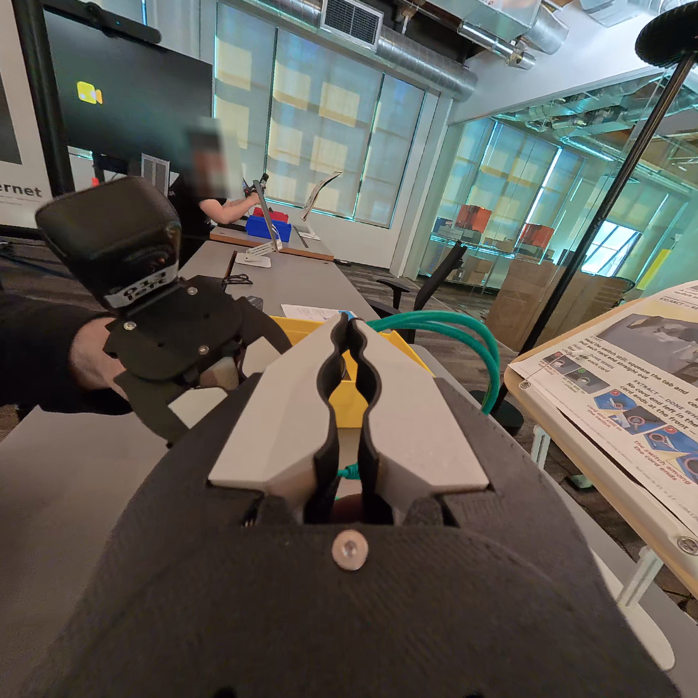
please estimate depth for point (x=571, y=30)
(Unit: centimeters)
275.0 centimeters.

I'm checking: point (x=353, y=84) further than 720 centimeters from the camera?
No.

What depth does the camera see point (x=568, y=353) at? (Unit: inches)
15.2 inches.

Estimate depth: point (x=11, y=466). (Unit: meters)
0.313 meters.

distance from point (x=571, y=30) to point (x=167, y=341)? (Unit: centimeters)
451.2 centimeters.

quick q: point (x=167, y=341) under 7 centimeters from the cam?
No.

